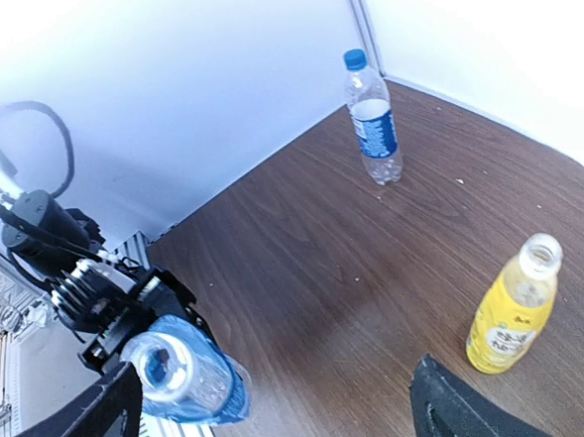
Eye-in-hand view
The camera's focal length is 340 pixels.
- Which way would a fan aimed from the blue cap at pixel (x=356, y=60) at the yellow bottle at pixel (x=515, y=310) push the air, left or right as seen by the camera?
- right
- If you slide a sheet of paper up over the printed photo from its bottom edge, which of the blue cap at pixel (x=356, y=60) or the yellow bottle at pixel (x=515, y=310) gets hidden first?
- the yellow bottle
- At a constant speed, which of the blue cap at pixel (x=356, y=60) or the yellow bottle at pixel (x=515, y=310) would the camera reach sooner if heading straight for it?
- the yellow bottle
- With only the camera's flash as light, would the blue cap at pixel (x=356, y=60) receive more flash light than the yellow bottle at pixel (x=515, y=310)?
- no
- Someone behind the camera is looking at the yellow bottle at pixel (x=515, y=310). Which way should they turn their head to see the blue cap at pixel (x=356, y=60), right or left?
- left
